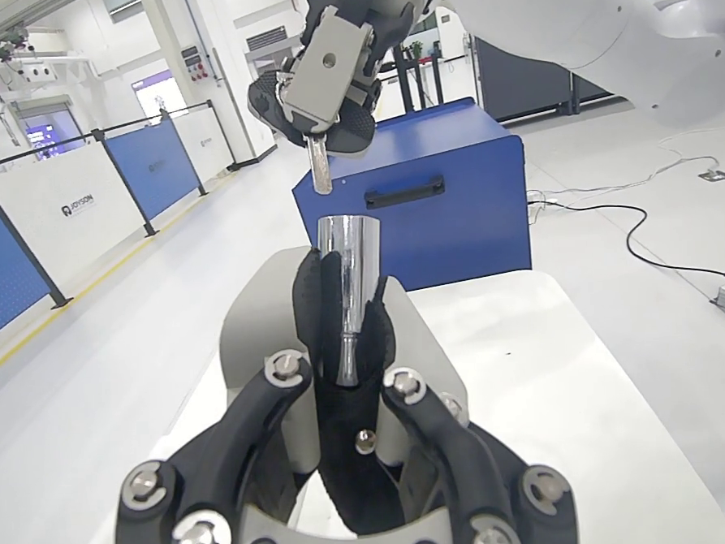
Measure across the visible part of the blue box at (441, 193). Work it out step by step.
Real size ≈ 40.1 cm
Edges: (303, 219), (524, 178)
Size in the image = √((524 - 303)² + (219 - 178)²) = 225 px
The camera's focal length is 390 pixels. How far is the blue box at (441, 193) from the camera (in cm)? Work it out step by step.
Distance from the camera = focal length · real size / size in the image = 390 · 40.1 / 225 = 69.5 cm
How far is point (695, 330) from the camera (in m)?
1.196
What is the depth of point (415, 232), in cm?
72.4
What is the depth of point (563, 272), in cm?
168.0
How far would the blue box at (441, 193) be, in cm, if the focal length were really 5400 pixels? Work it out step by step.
Distance from the camera = focal length · real size / size in the image = 5400 · 40.1 / 225 = 962.4 cm
